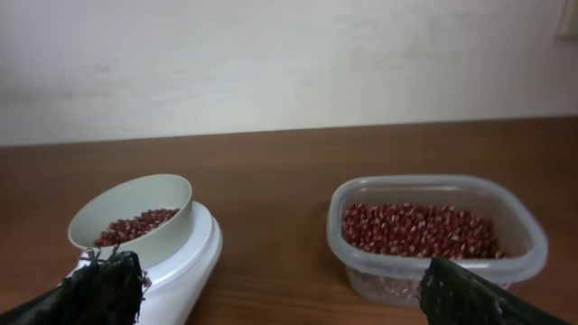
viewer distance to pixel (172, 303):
0.266m
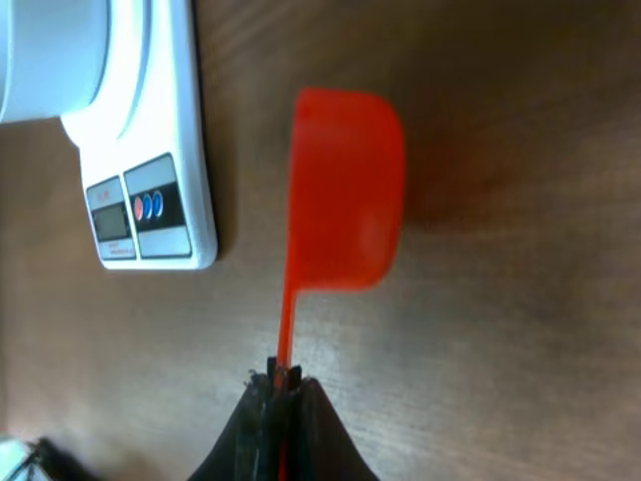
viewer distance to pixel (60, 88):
0.214m
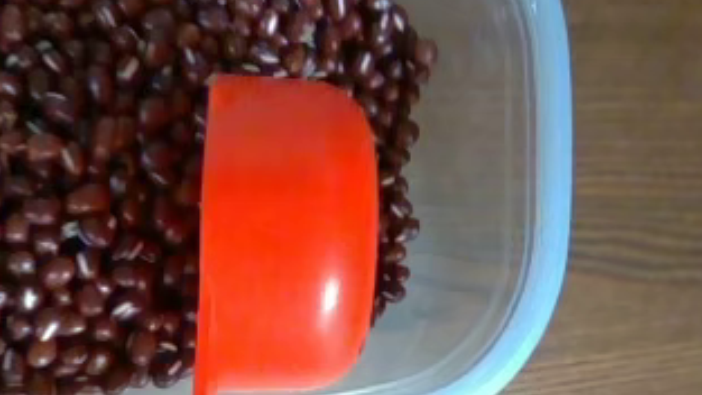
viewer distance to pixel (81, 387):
0.139m
